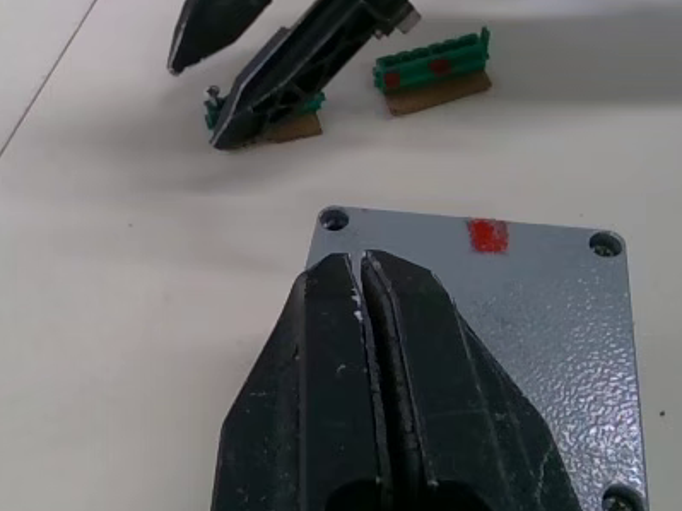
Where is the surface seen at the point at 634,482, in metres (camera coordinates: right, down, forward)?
(0.054, 0.042, 0.128)

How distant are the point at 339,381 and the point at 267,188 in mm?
174

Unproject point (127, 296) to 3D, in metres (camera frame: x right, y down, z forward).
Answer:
(-0.069, 0.013, 0.212)

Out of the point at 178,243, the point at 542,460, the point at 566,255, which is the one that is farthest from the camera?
the point at 178,243

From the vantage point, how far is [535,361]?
141mm

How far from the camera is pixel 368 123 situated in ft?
0.81

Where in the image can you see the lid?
(496,346)

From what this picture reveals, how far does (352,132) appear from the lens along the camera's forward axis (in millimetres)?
246

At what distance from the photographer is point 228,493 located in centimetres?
5.8

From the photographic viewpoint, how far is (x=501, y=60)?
26.2 centimetres

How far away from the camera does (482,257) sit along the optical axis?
15.3 centimetres

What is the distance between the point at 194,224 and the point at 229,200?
0.60 inches

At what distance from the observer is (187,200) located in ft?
0.77

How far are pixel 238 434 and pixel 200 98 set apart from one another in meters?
0.22

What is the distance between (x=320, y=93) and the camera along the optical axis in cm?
24.7

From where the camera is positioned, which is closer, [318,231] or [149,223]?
[318,231]

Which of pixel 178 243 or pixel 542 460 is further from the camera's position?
pixel 178 243
